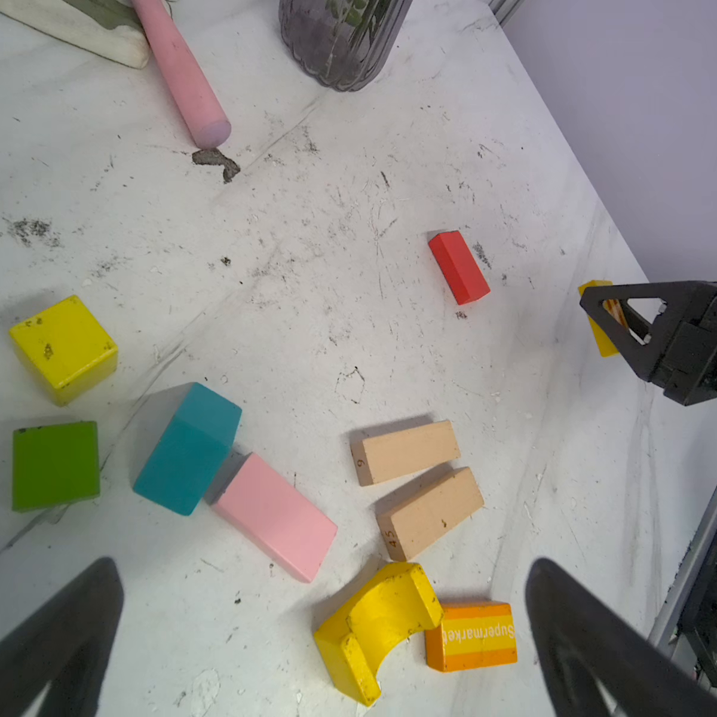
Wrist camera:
Prompt: Turning the picture a quarter turn clockwise, is the red block located at (447, 245) then above or below the green block located at (53, 452)?
A) below
B) above
Response: A

Prompt: Would a gripper starting at the right edge of the image have more or less risk of hitting the teal block located at (196, 441) than one at the left edge?
A) more
B) less
Response: B

Prompt: Which edge of the photo, left or right, is the teal block located at (196, 441) nearer to?
A) right
B) left
Response: B

Prompt: When the pink block located at (260, 503) is pulled away from the cube located at (65, 347), which side of the pink block located at (260, 503) goes last, right or left?
A) left
B) right
Response: A

Prompt: What sign is the cube located at (65, 347)'s horizontal offset from centre if rightward counts as positive, positive or negative?
A) negative
B) positive
Response: A

